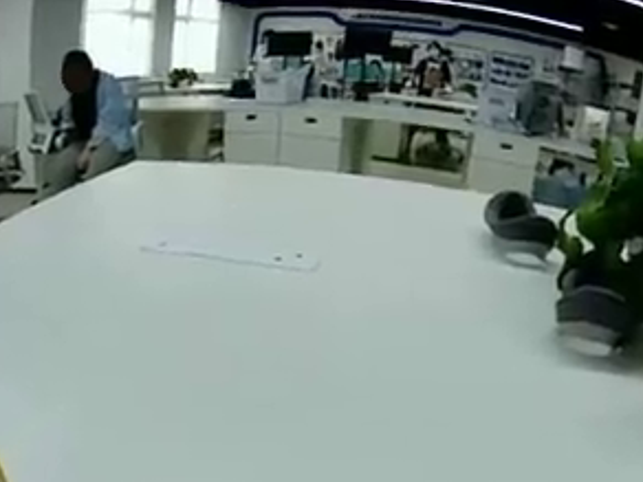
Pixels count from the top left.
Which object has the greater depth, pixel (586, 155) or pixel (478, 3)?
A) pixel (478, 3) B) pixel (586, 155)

A) pixel (478, 3)

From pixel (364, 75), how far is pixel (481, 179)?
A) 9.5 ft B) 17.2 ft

A) 9.5 ft

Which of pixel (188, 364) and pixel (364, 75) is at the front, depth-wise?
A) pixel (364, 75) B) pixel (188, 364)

B) pixel (188, 364)

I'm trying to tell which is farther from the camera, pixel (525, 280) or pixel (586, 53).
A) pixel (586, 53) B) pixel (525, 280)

A) pixel (586, 53)

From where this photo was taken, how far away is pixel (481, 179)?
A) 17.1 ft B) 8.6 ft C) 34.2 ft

B) 8.6 ft

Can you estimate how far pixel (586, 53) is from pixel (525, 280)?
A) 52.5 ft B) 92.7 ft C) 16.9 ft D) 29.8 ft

C) 16.9 ft

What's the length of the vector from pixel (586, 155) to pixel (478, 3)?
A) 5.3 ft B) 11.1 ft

B) 11.1 ft

